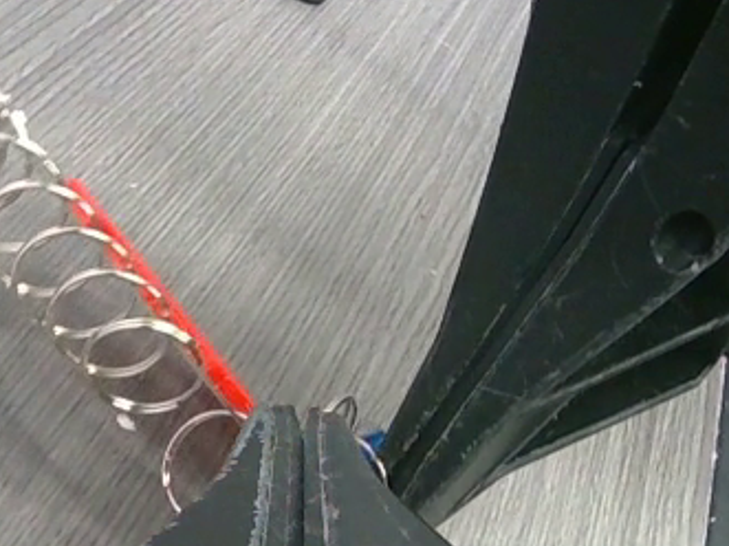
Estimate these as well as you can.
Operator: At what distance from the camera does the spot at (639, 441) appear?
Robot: ~318mm
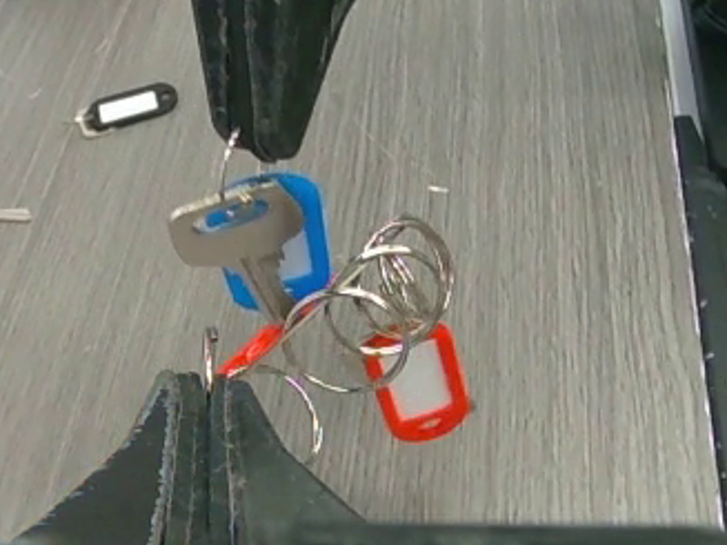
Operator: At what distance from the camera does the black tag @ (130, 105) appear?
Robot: ~436mm
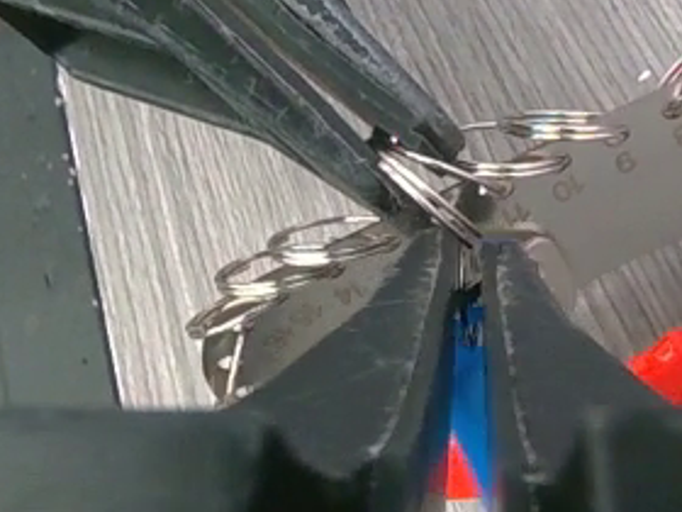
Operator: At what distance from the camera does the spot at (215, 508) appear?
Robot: ~39mm
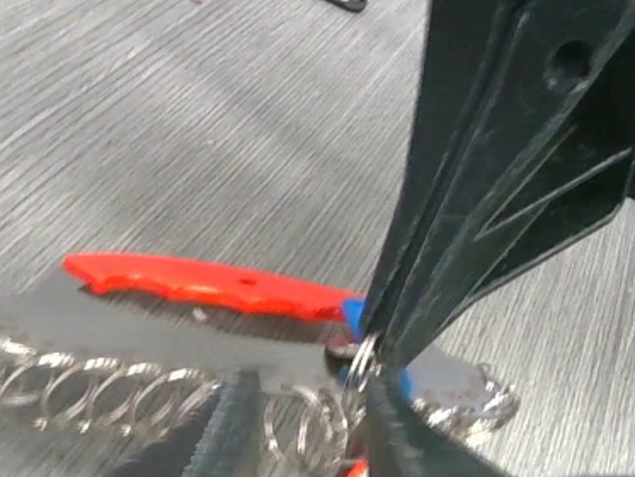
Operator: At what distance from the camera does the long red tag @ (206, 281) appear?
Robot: ~213mm
